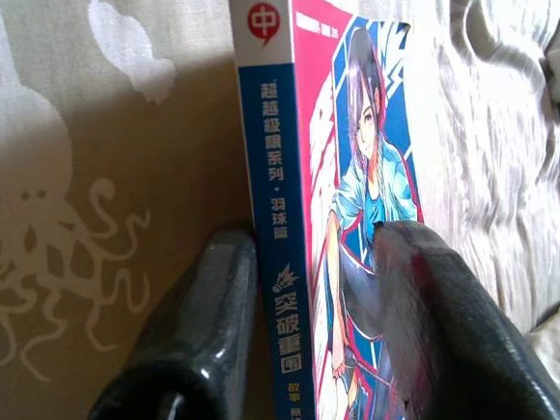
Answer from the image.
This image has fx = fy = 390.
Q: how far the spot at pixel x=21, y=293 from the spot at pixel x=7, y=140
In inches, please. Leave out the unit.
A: 1.4
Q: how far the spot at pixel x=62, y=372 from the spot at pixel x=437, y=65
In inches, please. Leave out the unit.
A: 8.7
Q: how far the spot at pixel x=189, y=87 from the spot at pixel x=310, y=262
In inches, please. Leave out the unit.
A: 2.3
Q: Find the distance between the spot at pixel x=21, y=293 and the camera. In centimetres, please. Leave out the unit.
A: 8.8
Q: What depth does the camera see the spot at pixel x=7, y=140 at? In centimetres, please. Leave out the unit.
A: 8.4
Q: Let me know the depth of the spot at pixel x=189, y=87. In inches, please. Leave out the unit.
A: 4.2
